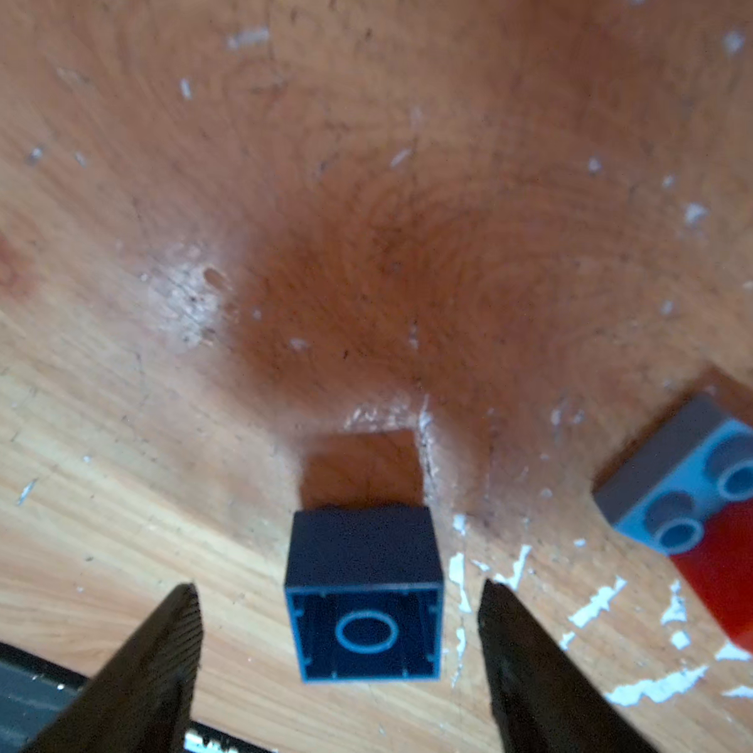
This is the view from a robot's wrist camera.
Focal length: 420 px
I'm wondering whether the dark blue lego brick at (x=362, y=567) is less wide than 1.4 cm. -> No
how far away is the dark blue lego brick at (x=362, y=567) from the camera in this shot
Use cm. -> The dark blue lego brick at (x=362, y=567) sits about 8.6 cm away.
